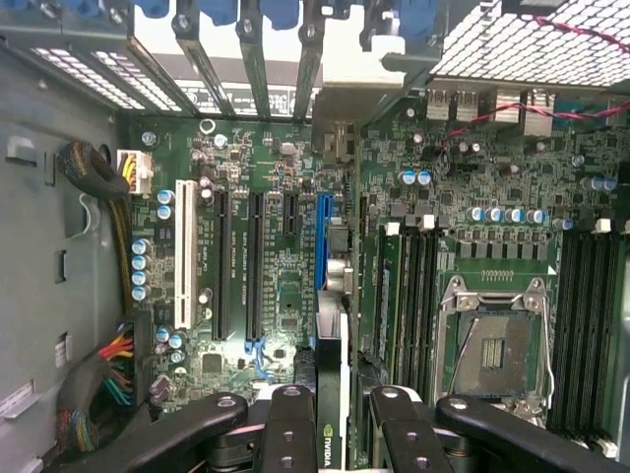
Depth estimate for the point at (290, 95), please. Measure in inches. 7.3
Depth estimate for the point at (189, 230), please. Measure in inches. 8.8
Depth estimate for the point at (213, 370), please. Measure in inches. 9.5
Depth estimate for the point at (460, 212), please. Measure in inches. 9.7
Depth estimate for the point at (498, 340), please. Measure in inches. 10.0
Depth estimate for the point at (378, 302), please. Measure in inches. 9.6
